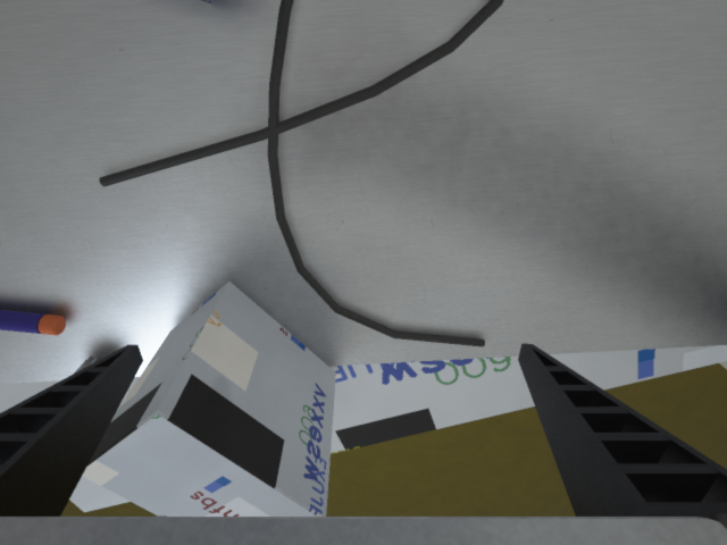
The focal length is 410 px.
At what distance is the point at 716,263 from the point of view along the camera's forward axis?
0.228 metres

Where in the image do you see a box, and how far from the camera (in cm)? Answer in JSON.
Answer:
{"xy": [224, 420], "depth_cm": 16.9}

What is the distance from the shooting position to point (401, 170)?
20.1 centimetres

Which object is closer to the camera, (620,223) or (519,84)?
(519,84)

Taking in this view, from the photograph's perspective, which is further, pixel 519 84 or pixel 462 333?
pixel 462 333

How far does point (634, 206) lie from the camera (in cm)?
21.1

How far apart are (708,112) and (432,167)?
13.0cm

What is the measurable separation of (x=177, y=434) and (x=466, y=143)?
177 mm

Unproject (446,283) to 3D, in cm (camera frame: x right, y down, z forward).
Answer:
(4.8, 0.6, 23.3)

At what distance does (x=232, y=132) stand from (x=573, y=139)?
0.163m

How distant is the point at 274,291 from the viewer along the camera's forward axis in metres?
0.234

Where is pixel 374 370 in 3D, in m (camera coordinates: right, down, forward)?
(0.007, 0.064, 0.266)

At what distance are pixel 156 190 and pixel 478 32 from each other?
16.8cm

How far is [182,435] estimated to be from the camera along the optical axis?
0.502 feet

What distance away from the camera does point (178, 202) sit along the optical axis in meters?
0.208

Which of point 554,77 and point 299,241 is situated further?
point 299,241

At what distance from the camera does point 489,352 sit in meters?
0.258

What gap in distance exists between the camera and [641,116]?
190mm
